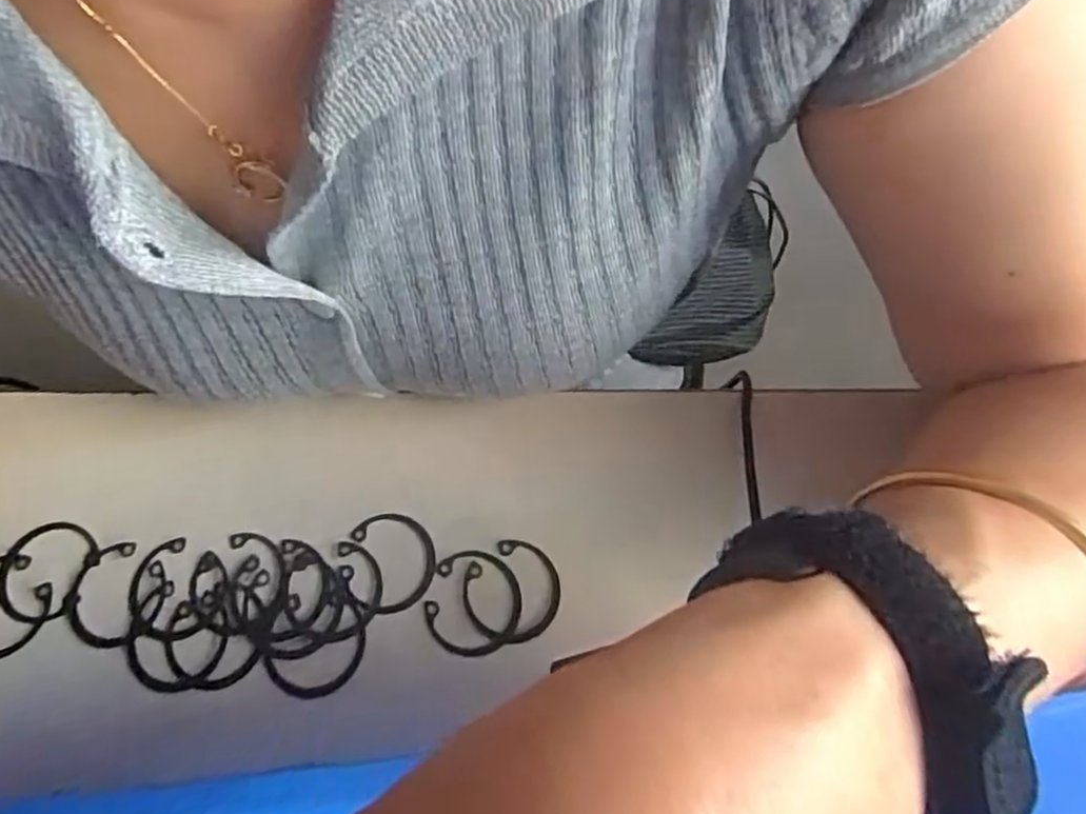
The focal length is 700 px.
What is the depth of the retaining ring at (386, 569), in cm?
26.2
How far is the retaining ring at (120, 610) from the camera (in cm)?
25.7
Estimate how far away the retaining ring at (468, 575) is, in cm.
25.7
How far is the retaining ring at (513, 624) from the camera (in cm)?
25.8
